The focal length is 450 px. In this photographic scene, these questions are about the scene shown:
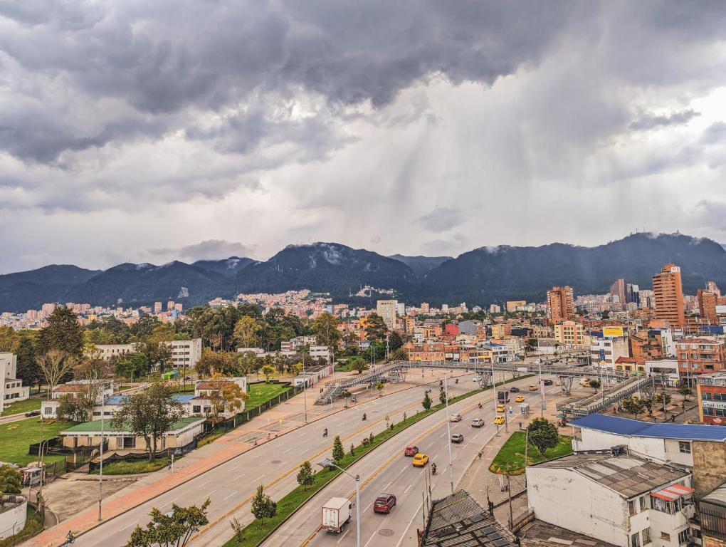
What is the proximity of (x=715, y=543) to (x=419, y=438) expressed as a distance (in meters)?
33.3

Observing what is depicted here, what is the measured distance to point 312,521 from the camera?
108 ft

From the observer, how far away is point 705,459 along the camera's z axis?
107 ft

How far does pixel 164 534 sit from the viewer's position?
1001 inches

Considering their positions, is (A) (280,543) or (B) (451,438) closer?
(A) (280,543)

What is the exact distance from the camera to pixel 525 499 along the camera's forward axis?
34844 mm

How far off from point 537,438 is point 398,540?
21.9 m

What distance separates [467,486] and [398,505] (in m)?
7.58

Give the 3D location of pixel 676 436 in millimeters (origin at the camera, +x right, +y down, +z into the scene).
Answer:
(25100, 13077, 36156)

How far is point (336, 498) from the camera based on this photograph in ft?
107

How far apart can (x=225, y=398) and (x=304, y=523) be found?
37.5 meters

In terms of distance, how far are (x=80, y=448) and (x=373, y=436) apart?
123ft

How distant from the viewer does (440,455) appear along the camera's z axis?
48375mm

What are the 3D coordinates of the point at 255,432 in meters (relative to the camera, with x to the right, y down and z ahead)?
(-14.91, 22.00, 62.47)

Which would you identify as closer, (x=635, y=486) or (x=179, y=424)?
(x=635, y=486)

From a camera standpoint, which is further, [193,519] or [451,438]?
[451,438]

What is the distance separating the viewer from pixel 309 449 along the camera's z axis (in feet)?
173

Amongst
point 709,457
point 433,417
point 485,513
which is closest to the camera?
point 485,513

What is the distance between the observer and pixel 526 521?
3097 centimetres

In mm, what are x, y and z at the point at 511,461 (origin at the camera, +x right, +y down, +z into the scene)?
(15033, 19071, 45750)

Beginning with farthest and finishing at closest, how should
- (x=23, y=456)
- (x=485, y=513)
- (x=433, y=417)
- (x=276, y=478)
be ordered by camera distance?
(x=433, y=417) > (x=23, y=456) > (x=276, y=478) > (x=485, y=513)

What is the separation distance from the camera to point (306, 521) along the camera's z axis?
107 ft

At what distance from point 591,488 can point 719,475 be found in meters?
11.9
